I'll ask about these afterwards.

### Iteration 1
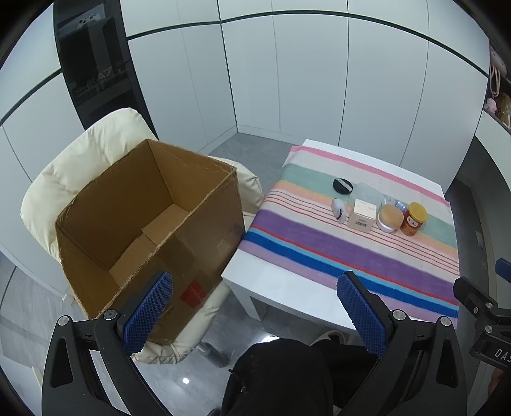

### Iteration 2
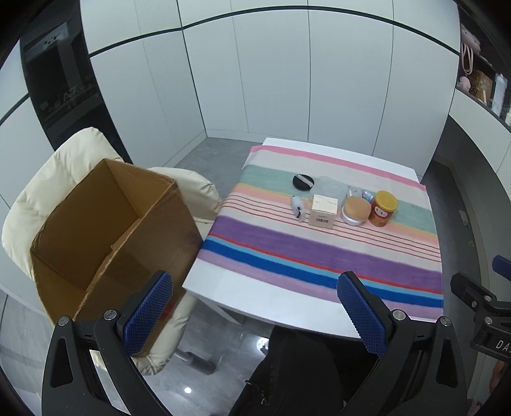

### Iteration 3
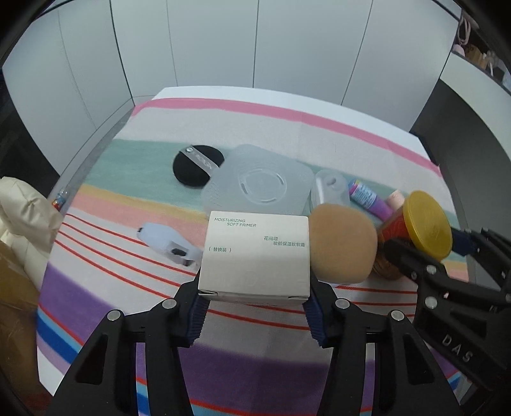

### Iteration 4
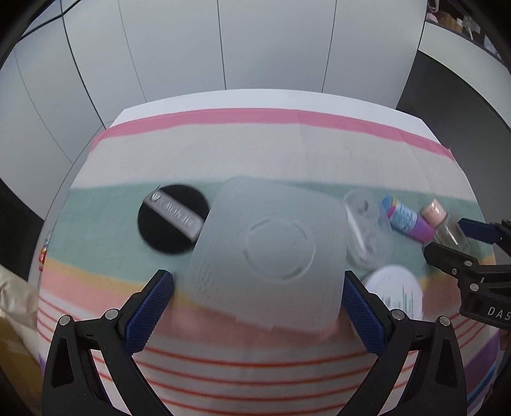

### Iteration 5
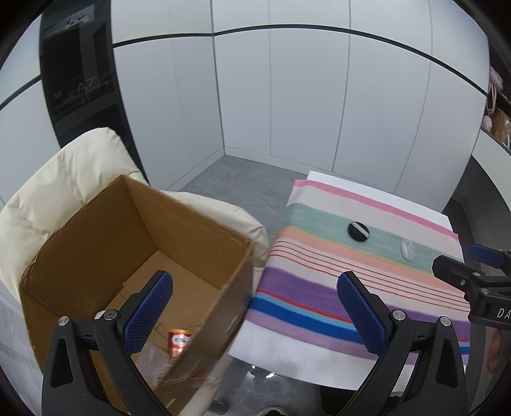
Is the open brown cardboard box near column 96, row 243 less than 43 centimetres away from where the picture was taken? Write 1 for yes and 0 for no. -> 1
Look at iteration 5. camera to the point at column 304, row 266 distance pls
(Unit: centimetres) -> 35.9 centimetres
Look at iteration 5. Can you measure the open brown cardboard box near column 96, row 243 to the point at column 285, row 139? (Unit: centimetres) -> 126.4 centimetres
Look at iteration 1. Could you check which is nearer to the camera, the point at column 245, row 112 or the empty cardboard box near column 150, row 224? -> the empty cardboard box near column 150, row 224
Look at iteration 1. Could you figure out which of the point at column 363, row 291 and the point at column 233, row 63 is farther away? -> the point at column 233, row 63
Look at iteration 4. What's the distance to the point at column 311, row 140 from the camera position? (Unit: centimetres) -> 17.7 centimetres
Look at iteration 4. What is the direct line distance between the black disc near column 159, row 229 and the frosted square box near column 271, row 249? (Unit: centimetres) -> 7.4 centimetres
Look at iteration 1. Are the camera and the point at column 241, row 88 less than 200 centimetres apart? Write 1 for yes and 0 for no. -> 1
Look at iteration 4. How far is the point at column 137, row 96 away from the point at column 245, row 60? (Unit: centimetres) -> 62.8 centimetres
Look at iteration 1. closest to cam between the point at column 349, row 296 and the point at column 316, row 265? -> the point at column 349, row 296
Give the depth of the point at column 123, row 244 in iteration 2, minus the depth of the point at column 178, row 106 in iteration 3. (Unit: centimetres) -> -5.7 centimetres
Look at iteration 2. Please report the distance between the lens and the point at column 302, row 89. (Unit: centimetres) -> 100.8 centimetres
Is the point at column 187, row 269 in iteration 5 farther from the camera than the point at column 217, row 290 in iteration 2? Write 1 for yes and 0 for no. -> 1
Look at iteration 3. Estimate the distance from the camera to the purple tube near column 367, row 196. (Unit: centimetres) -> 17.3 centimetres
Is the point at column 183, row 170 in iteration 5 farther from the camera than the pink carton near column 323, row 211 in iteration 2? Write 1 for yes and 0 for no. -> 1
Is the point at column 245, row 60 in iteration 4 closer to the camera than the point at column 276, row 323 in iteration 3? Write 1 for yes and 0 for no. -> 0
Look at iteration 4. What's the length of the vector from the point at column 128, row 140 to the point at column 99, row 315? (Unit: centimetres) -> 19.1 centimetres
